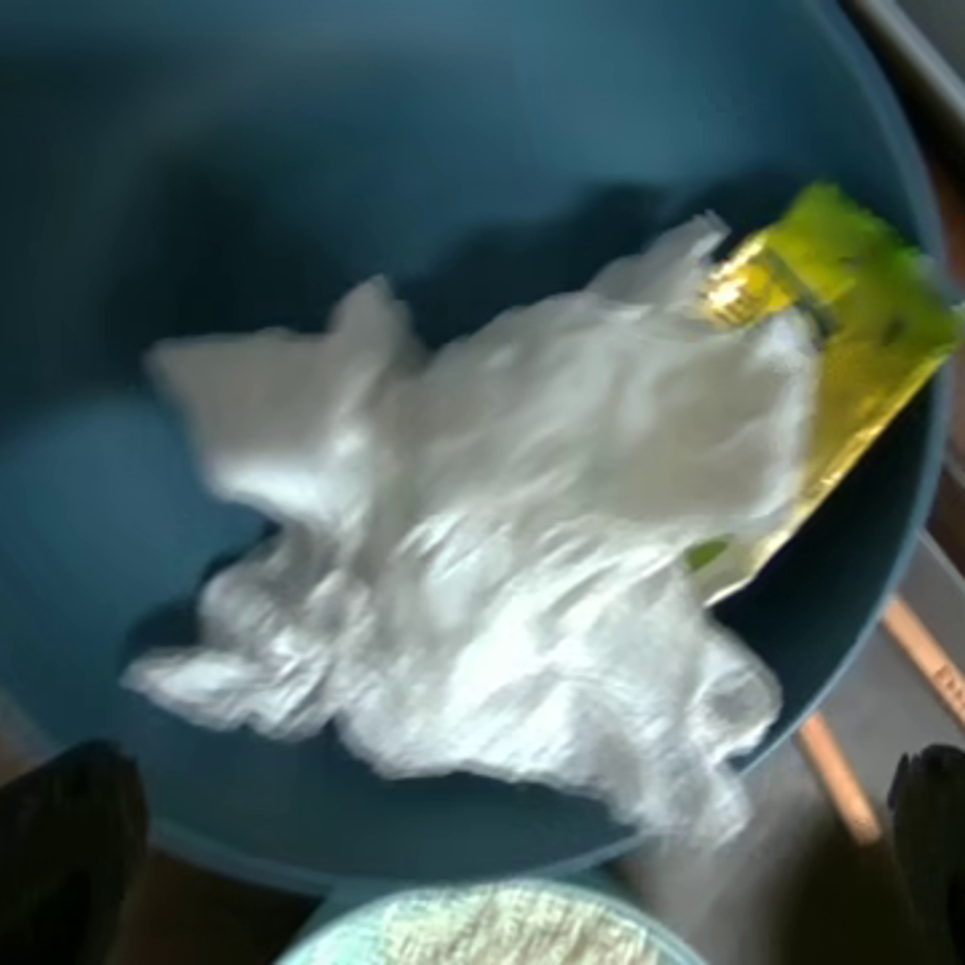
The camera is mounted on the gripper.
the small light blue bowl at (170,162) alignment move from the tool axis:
Left 7.7 cm, up 5.2 cm.
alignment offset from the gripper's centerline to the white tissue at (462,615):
Left 1.0 cm, down 2.3 cm.
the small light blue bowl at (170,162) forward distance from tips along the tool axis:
13.4 cm.
